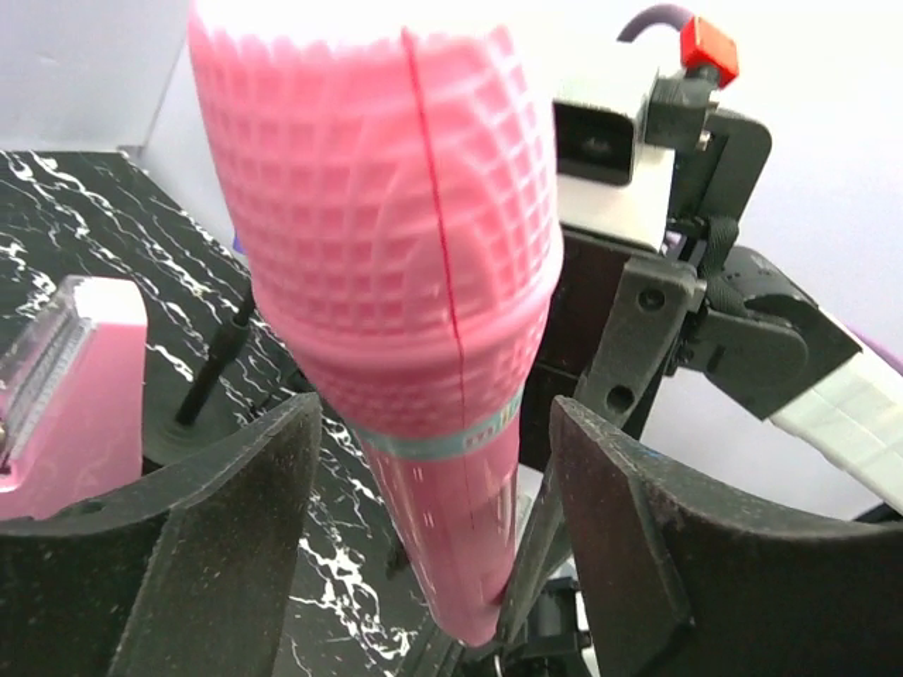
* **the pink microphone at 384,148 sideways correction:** 0.3 cm left.
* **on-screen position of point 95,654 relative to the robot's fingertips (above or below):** Below.
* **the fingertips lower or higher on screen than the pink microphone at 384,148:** Lower.
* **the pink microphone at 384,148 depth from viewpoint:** 4.9 cm.
